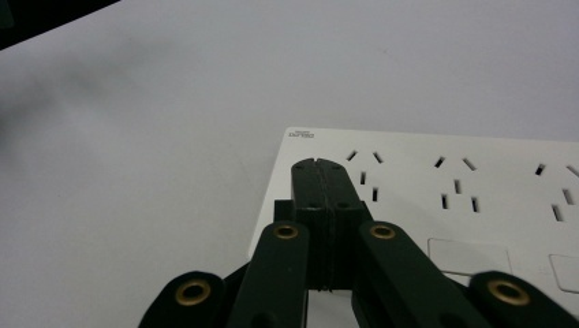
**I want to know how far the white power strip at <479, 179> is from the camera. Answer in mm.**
140 millimetres

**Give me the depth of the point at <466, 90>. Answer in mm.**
211 millimetres

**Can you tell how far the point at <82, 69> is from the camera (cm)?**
31.5 centimetres

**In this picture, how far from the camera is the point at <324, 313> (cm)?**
13.6 centimetres

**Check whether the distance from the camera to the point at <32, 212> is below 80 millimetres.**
no

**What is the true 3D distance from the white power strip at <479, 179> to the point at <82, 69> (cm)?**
37.4 centimetres

